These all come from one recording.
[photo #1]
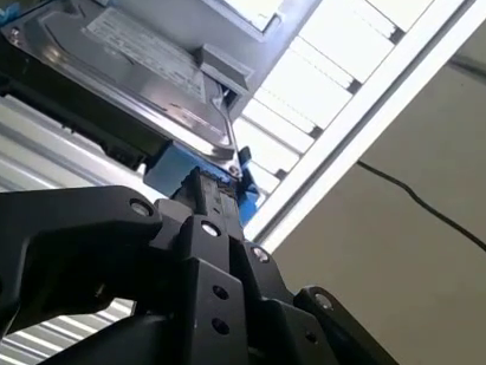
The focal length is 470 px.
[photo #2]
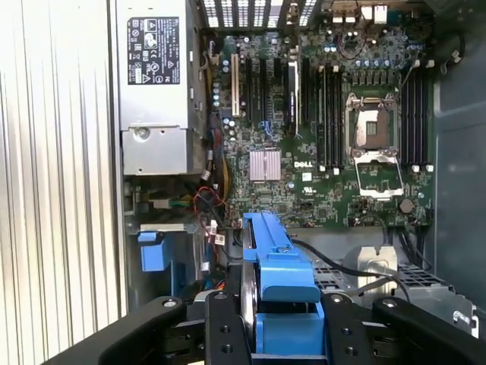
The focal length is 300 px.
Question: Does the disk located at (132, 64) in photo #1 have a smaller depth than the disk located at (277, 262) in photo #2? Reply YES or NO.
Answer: NO

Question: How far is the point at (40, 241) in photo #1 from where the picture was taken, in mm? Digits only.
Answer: 84

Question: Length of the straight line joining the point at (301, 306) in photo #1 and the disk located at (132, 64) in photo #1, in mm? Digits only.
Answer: 121

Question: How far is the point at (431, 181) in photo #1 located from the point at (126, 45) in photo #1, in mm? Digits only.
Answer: 862

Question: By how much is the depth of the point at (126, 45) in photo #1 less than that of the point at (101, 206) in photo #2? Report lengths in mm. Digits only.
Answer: 262

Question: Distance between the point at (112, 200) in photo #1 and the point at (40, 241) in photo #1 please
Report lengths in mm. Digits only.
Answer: 25

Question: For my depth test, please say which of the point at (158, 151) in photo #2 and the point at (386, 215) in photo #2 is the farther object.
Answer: point at (386, 215) in photo #2

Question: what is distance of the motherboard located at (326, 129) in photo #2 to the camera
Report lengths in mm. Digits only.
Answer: 435

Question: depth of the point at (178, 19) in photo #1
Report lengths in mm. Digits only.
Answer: 285

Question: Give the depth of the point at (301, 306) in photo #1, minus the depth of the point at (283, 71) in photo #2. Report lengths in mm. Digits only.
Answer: -317

